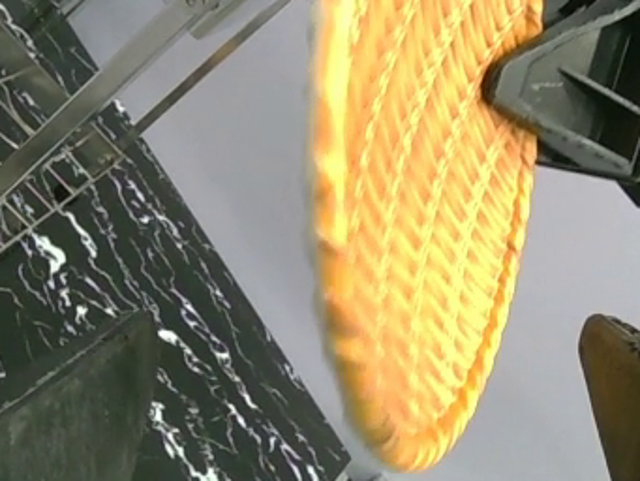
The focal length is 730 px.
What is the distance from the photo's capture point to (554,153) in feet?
0.960

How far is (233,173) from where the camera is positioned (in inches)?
36.58

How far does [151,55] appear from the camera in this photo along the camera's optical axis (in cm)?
28.0

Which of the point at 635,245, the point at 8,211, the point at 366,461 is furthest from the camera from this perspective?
the point at 366,461

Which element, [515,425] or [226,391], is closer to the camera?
[226,391]

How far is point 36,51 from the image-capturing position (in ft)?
2.799

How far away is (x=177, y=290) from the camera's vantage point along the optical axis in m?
0.805

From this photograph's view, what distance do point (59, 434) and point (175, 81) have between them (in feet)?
2.875

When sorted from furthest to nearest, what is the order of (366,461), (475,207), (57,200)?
(366,461), (57,200), (475,207)

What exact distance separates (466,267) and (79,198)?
23.71 inches

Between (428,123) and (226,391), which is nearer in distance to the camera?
(428,123)

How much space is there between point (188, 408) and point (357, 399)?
59.7 cm

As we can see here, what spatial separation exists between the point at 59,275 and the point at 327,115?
606 millimetres

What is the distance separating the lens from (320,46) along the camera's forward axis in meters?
0.118

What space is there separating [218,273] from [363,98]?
0.739 m

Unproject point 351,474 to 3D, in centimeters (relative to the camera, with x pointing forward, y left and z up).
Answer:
(88.6, -3.9, -28.3)

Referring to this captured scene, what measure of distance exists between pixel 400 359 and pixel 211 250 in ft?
2.405

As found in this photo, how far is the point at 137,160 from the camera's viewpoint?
89.0cm

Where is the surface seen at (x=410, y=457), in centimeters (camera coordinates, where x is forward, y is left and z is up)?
(17.3, -2.2, -5.2)

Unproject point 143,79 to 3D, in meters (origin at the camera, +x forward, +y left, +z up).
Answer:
(0.947, 0.222, 0.203)

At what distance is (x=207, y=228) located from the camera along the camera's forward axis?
0.947 m

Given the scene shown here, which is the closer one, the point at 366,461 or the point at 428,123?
the point at 428,123

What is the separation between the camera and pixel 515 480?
867 millimetres
